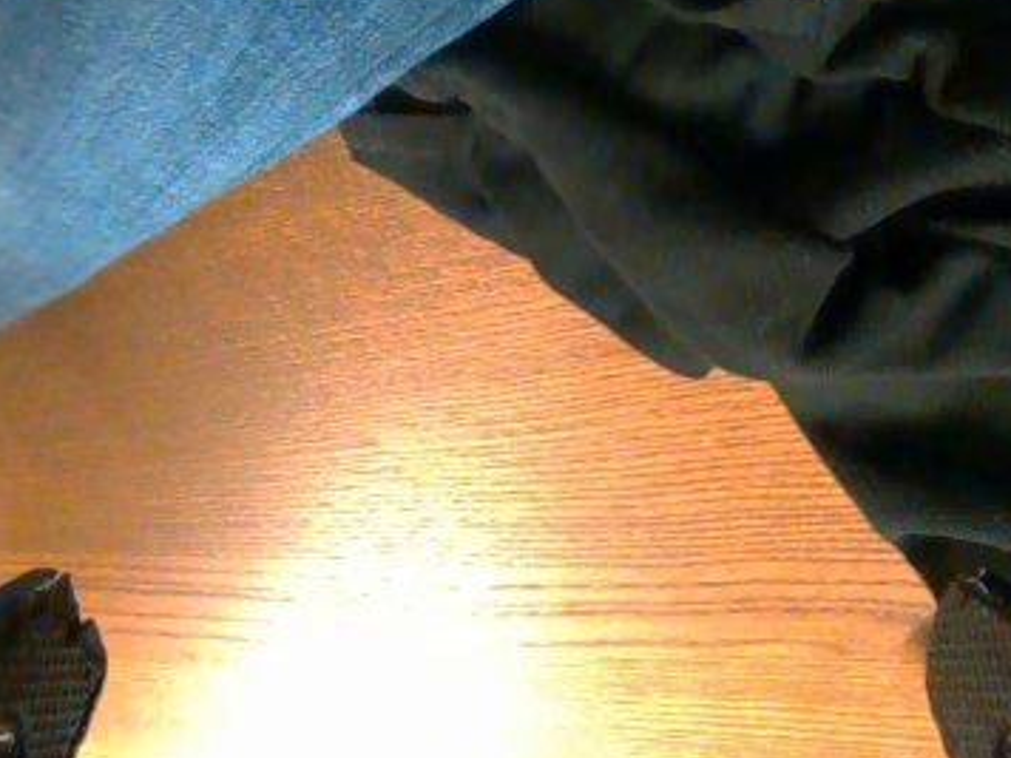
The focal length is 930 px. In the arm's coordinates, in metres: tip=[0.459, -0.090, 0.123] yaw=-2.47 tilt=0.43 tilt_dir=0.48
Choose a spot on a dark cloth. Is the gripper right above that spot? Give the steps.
Dark cloth: pixel (944, 132)
Where the gripper would land: (712, 317)
Offset right in the picture ≈ 0.034 m
Offset up in the picture ≈ 0.037 m
Picture right, in the arm's axes = (cos(yaw), sin(yaw)) = (cos(-2.47), sin(-2.47)) = (-0.783, -0.622)
Picture up, in the arm's axes = (-sin(yaw), cos(yaw)) = (0.622, -0.783)
Move = offset right × picture right + offset up × picture up = 0.034 × (-0.783, -0.622) + 0.037 × (0.622, -0.783) = (-0.004, -0.050) m
New position = tip + move = (0.459, -0.090) + (-0.004, -0.050) = (0.455, -0.140) m
Distance to move = √((-0.004)² + (-0.050)²) = 0.050 m
Lined up (within 0.02 m)? 0.050 ≥ 0.02, so no
